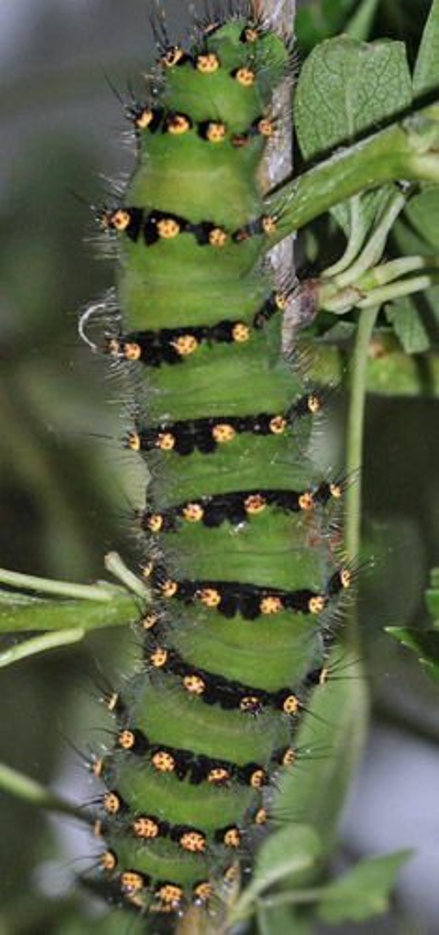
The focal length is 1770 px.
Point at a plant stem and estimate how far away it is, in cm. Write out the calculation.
Position in the image: (357, 436)
Endpoints: (354, 646), (368, 309)
Size in the image = sqrt((368 - 354)^2 + (646 - 309)^2) = 337 px
Actual size ≈ 2.4 cm
Depth = focal length * actual size / size in the image = 1770 * 2.4 / 337 = 12.6 cm
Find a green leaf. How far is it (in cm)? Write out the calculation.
Position in the image: (350, 109)
Endpoints: (354, 40), (354, 257)
Size in the image = 257 - 40 = 217 px
Actual size ≈ 1.4 cm
Depth = focal length * actual size / size in the image = 1770 * 1.4 / 217 = 11.4 cm
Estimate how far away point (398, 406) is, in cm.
16.4
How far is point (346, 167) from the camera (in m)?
0.106
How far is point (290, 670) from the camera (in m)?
0.116
